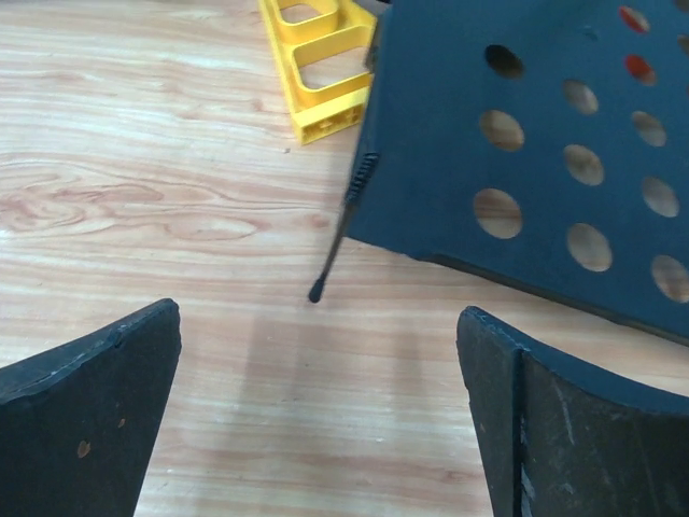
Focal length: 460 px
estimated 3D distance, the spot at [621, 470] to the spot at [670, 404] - 1.2 centimetres
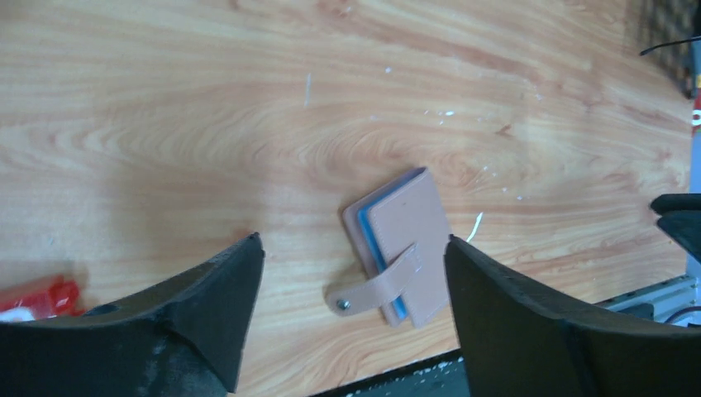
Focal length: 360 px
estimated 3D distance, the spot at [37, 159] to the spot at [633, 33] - 64.5 centimetres
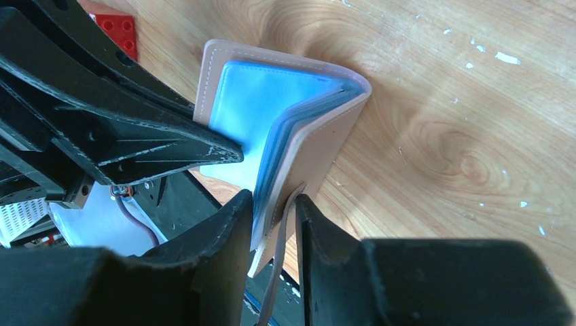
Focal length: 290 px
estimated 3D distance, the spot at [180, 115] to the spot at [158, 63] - 14.0 centimetres
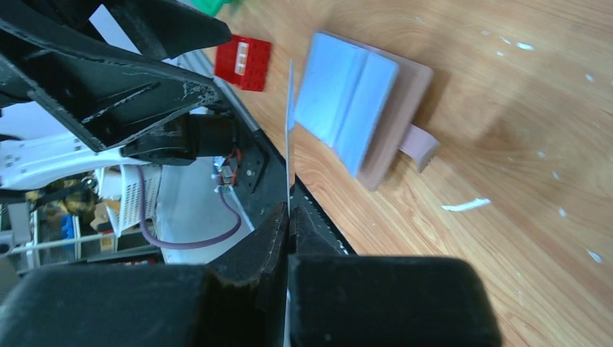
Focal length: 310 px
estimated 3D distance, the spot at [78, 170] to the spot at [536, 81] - 50.2 centimetres
